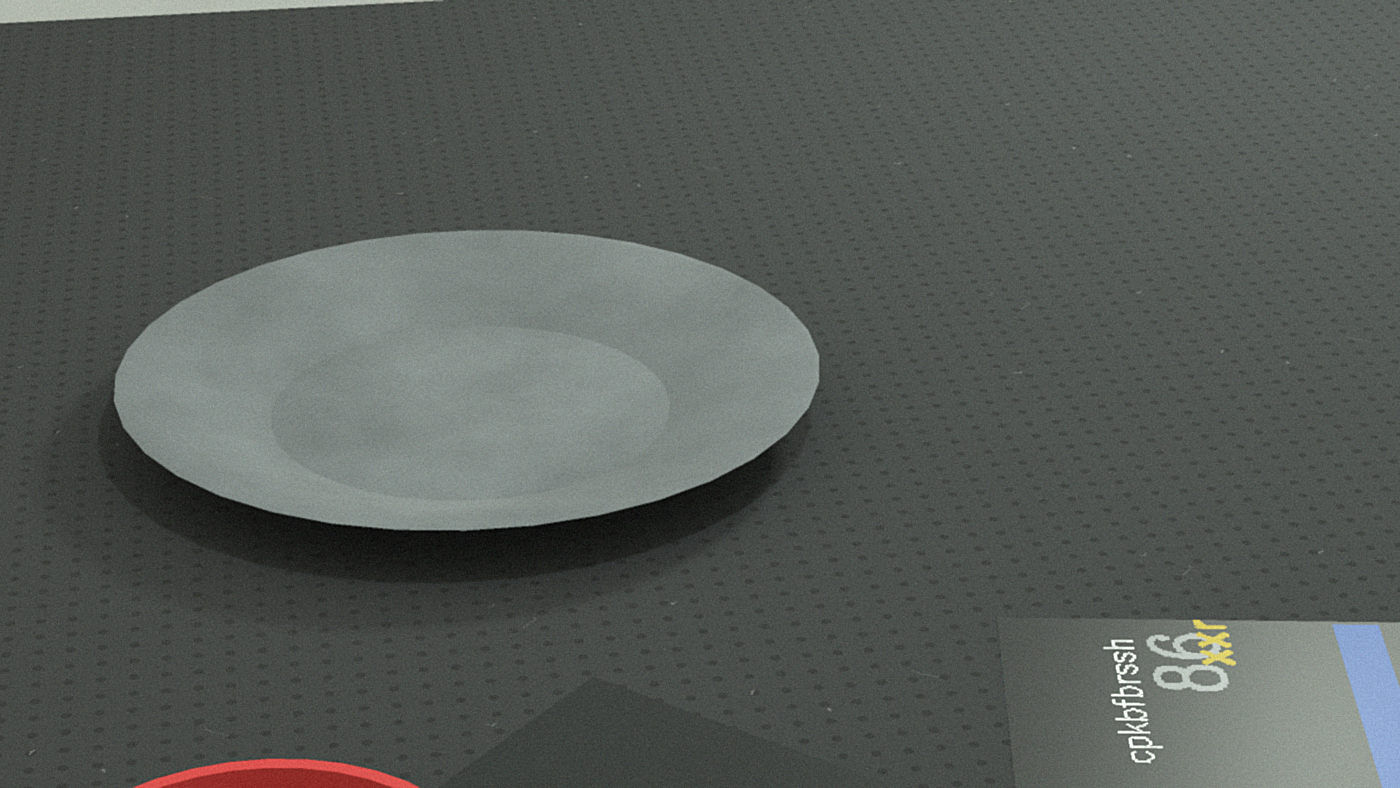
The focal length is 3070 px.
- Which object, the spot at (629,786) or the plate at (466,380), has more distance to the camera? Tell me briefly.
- the plate at (466,380)
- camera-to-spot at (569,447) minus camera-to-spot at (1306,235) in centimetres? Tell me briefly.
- My estimate is -15.6 cm.
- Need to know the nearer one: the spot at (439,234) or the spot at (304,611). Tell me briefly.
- The spot at (304,611).
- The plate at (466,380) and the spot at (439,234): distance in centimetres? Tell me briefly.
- Around 8.6 cm, point to point.
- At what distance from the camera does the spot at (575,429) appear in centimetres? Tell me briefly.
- The camera is 92.8 cm from the spot at (575,429).
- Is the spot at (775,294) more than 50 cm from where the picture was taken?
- yes
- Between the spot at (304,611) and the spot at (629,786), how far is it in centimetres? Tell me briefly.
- About 16.8 cm.
